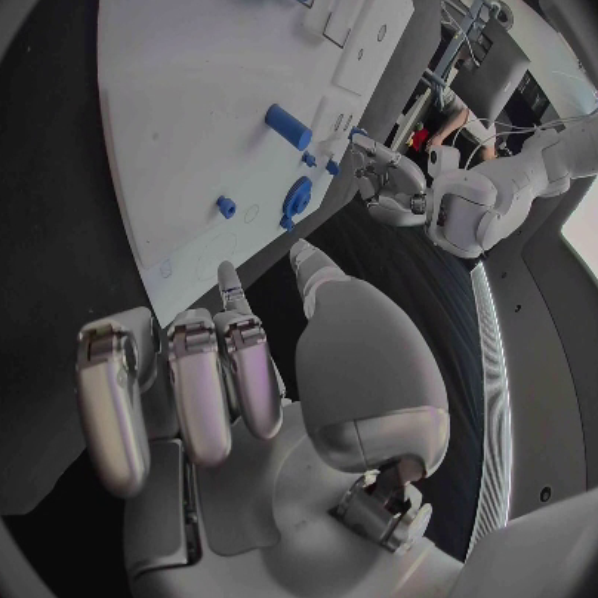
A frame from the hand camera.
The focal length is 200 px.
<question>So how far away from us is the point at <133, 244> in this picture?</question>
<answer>Roughly 11.3 centimeters</answer>
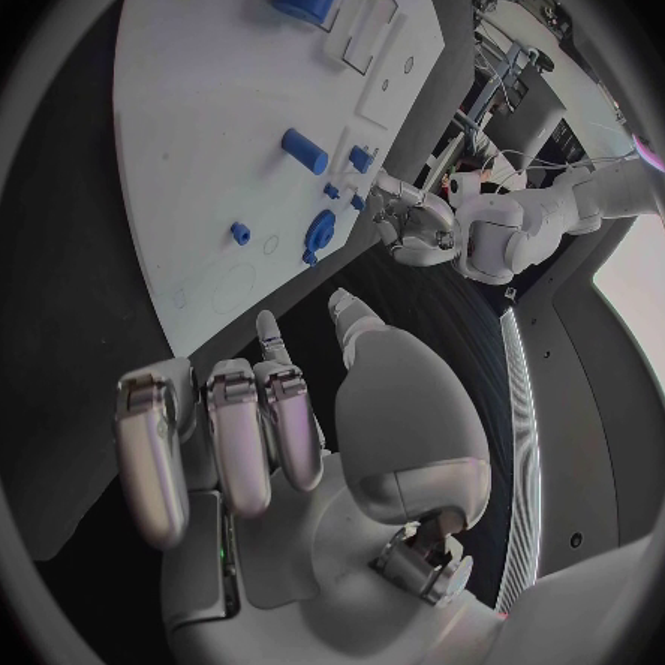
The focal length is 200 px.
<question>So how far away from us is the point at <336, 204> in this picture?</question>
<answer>Roughly 29.7 centimeters</answer>
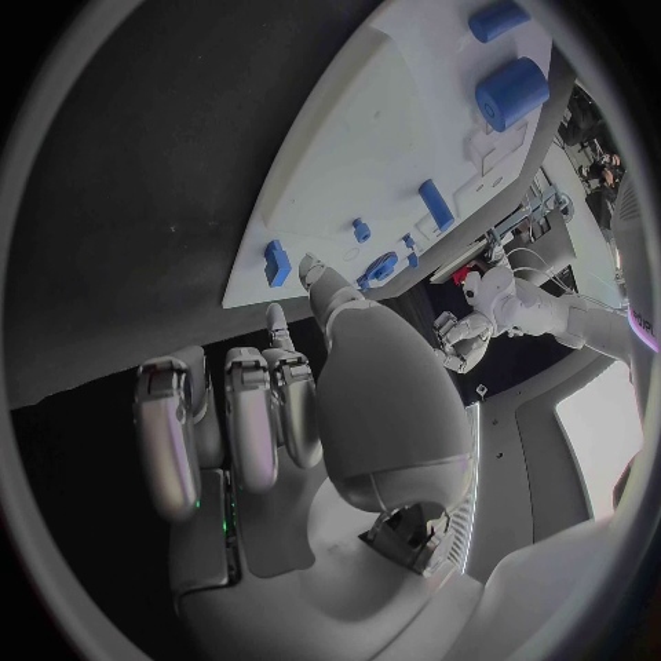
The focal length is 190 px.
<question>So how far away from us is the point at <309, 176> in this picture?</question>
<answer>Roughly 8.7 centimeters</answer>
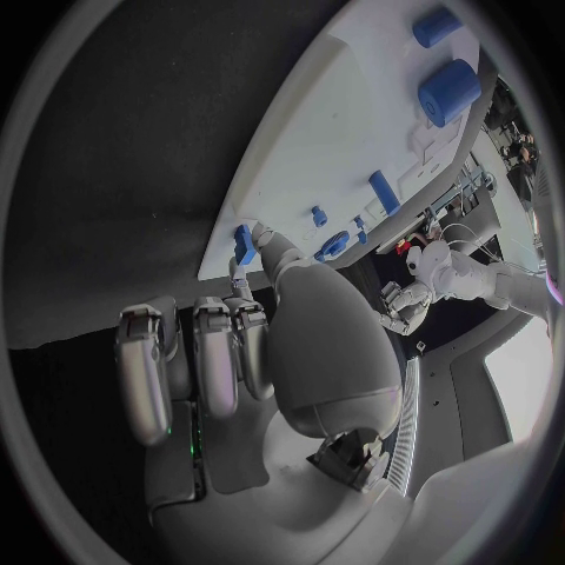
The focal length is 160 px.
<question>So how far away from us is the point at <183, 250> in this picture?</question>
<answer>Roughly 13.8 centimeters</answer>
